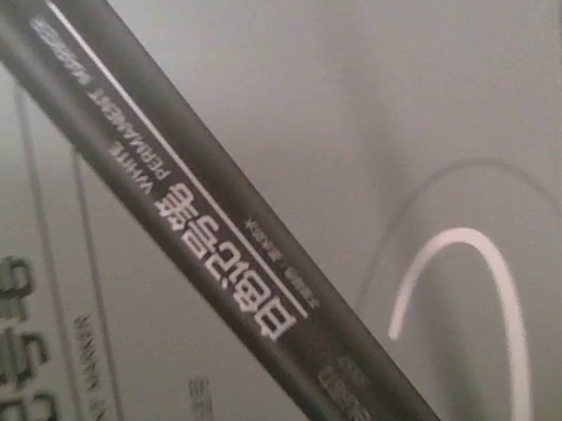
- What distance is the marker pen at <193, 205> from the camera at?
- about 66 millimeters
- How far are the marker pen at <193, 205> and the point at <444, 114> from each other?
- about 33 millimeters
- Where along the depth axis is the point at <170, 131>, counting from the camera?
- about 64 millimeters
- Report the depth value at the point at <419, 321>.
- about 72 millimeters
